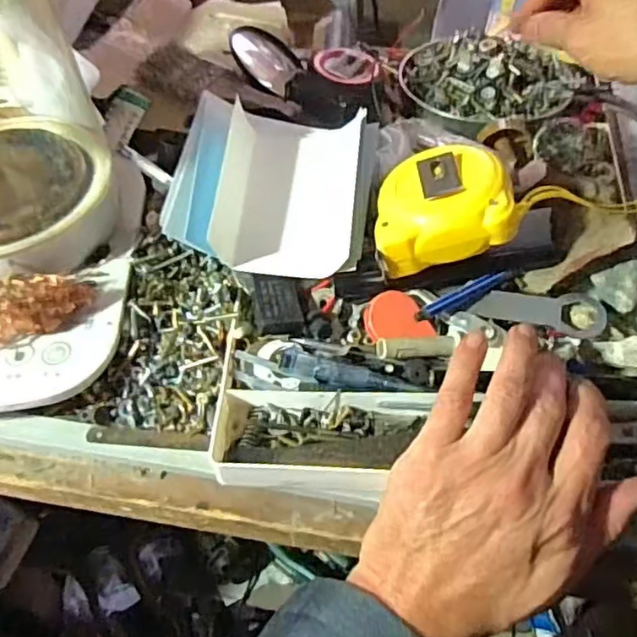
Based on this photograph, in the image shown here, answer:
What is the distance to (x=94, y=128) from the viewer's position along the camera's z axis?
41.4 centimetres

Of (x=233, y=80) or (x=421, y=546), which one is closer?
(x=421, y=546)

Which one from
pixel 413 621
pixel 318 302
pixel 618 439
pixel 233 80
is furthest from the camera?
pixel 233 80

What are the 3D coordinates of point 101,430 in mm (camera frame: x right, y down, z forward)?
(-125, 65, 358)

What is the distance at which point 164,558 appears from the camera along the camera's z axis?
26.99 inches

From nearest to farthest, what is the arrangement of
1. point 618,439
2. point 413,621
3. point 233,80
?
point 413,621
point 618,439
point 233,80

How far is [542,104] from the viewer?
473 millimetres

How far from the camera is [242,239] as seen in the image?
38.5 centimetres

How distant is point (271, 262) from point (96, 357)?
0.388 ft

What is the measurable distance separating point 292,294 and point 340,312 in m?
0.03

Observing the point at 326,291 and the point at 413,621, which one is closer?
the point at 413,621

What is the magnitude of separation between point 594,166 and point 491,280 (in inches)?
6.29

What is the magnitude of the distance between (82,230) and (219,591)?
433 millimetres

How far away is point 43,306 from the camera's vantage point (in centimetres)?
35.9

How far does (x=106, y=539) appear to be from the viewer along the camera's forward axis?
0.70m

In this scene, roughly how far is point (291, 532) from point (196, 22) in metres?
0.47

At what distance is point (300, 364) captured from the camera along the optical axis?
34.1 centimetres

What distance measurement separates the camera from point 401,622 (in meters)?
0.28

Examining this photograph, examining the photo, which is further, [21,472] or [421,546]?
[21,472]

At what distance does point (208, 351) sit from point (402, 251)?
0.429 ft

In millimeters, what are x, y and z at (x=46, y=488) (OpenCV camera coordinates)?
(-157, 98, 357)

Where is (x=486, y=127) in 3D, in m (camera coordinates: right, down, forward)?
(0.123, -0.140, 0.453)

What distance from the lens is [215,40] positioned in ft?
1.82
